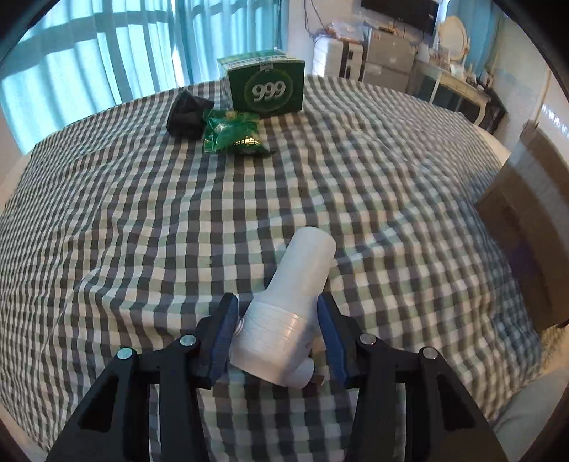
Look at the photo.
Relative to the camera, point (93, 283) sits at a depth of 0.130 m.
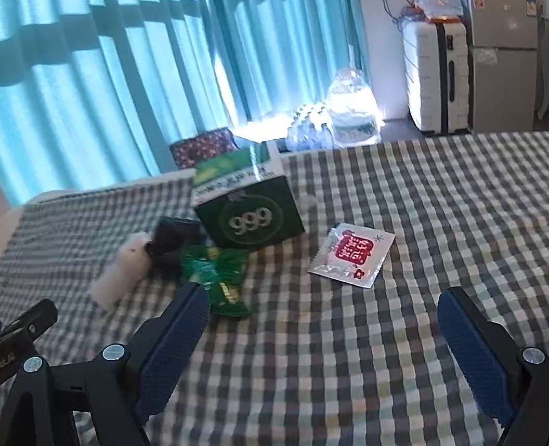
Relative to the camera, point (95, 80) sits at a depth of 0.924 m.
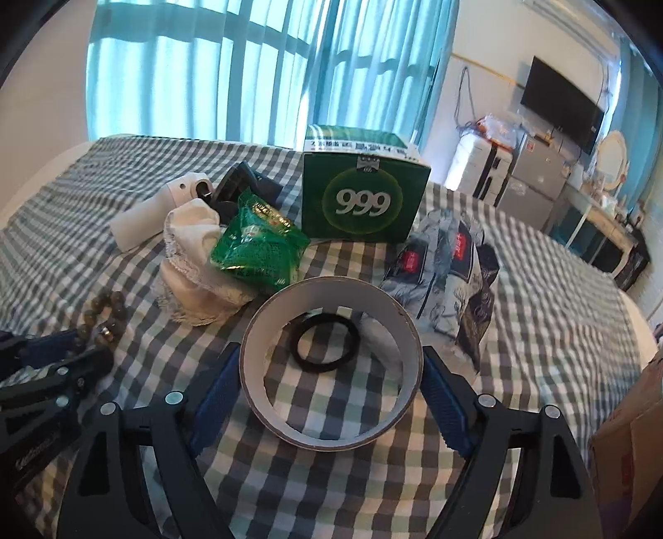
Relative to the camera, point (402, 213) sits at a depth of 0.184 m.
